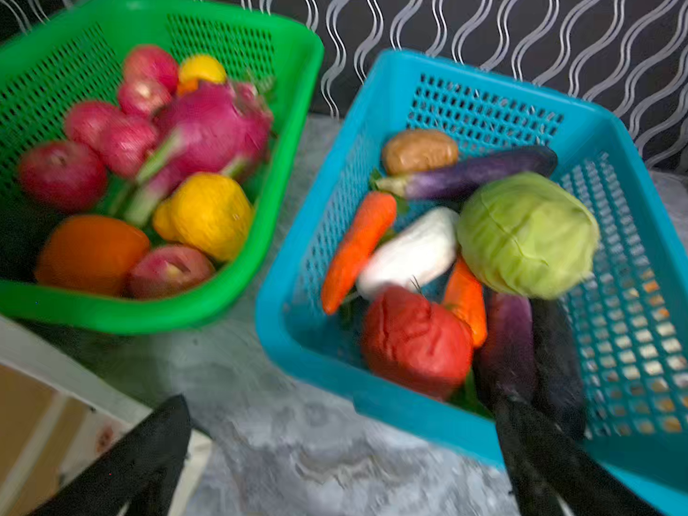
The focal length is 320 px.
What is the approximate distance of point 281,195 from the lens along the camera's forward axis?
0.219 meters

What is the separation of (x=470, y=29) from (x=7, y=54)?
473mm

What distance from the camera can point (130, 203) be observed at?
269mm

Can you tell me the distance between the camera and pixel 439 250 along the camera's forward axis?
0.261 metres

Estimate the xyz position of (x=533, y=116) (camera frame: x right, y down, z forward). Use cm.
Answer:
(20.5, -14.4, 33.2)

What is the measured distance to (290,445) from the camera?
0.743ft

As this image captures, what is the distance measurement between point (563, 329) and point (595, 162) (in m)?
0.167

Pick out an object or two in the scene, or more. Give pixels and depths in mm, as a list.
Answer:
- red toy vegetable (414, 341): 198 mm
- white radish (410, 253): 254 mm
- carrot (355, 250): 245 mm

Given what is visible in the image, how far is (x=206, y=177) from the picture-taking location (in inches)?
9.96

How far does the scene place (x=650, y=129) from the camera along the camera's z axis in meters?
0.463

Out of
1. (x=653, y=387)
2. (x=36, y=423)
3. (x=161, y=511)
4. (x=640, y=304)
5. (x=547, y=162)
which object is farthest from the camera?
(x=547, y=162)

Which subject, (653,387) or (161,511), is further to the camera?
(653,387)

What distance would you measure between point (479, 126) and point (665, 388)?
0.892ft

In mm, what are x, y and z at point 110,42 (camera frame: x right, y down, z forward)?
(-268, -231, 346)

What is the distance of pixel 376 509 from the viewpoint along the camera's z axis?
0.215m

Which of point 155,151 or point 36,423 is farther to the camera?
point 155,151

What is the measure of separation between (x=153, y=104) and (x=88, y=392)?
0.289m

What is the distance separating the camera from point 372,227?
0.859 ft
